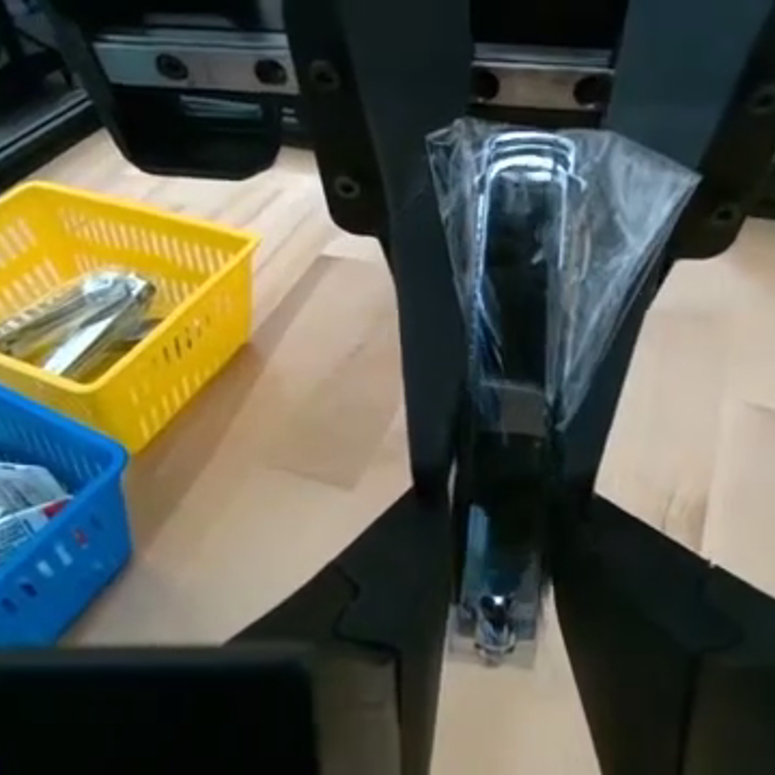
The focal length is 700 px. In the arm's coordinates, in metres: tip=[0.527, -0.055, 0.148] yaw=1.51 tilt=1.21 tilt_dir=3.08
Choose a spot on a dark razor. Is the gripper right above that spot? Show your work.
Dark razor: at (502, 323)
Spot straight below the gripper: (503, 515)
Offset right in the picture ≈ -0.002 m
Offset up in the picture ≈ 0.003 m
Picture right, in the arm's axes = (cos(yaw), sin(yaw)) = (cos(1.51), sin(1.51)) = (0.061, 0.998)
Picture up, in the arm's axes = (-sin(yaw), cos(yaw)) = (-0.998, 0.061)
Move = offset right × picture right + offset up × picture up = -0.002 × (0.061, 0.998) + 0.003 × (-0.998, 0.061) = (-0.003, -0.002) m
New position = tip + move = (0.527, -0.055) + (-0.003, -0.002) = (0.524, -0.057) m
Length of the move = √((-0.003)² + (-0.002)²) = 0.004 m
Lined up (within 0.02 m)? 0.004 < 0.02, so yes
